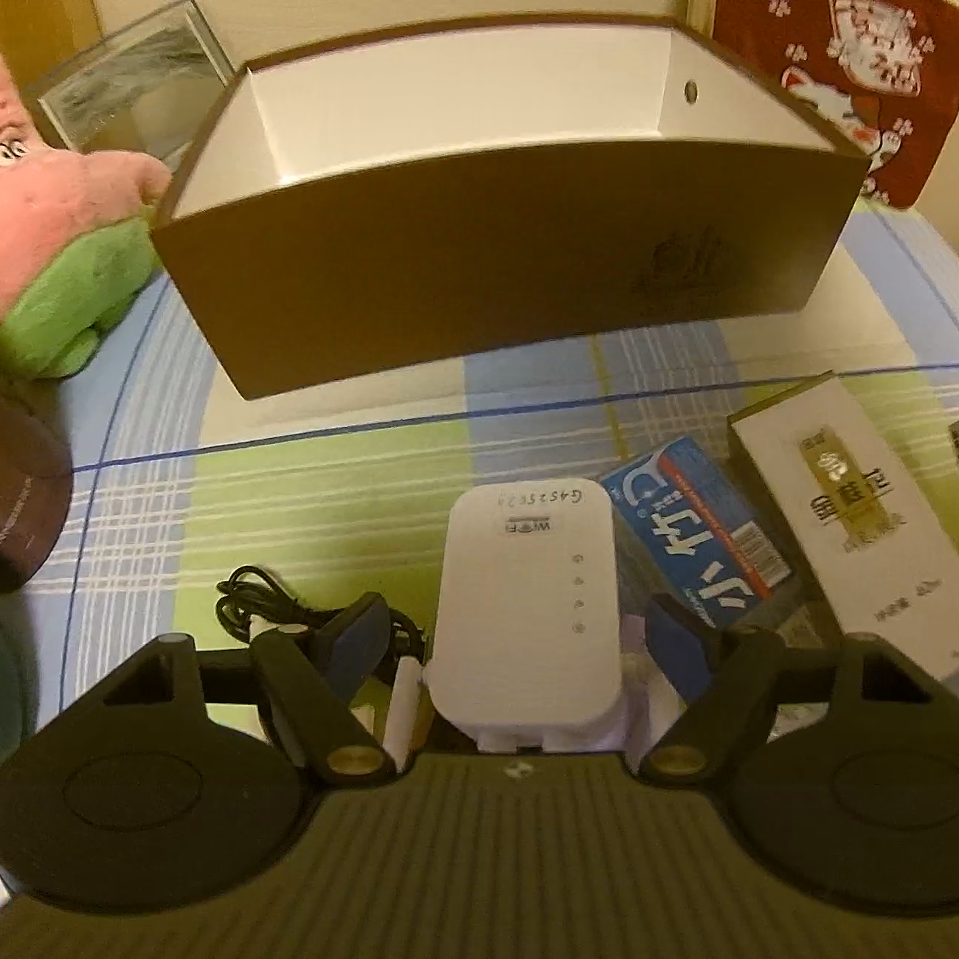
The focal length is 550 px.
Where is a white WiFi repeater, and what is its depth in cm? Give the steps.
Location: (522, 667)
Edge pixels: (436, 623), (618, 611)
Apparent span = sqrt((618 - 436)**2 + (623 - 611)**2) = 182 px
Real span ~ 5.5 cm
Distance from the camera = focal length * real span / apparent span = 550 * 5.5 / 182 = 16.6 cm
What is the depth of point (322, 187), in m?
0.175
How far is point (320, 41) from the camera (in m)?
0.288
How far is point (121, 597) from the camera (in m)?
0.212
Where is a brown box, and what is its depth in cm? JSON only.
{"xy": [431, 191], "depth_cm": 18.9}
